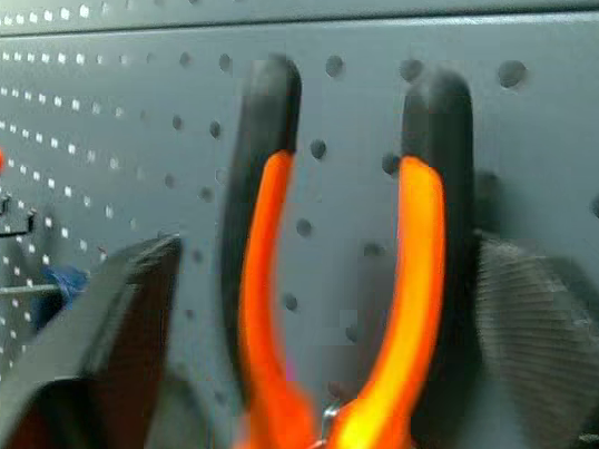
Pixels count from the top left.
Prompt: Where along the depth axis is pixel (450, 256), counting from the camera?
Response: 8.8 centimeters

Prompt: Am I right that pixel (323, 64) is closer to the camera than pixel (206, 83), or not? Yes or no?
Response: yes

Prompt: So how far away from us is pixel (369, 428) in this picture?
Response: 8.6 centimeters

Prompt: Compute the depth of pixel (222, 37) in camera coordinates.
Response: 15.6 centimeters

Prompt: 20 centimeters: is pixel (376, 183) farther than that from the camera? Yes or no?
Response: no

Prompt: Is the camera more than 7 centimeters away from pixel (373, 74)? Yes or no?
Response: yes

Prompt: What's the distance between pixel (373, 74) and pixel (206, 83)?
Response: 6.9 centimeters

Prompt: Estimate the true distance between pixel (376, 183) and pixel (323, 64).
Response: 4.0 centimeters

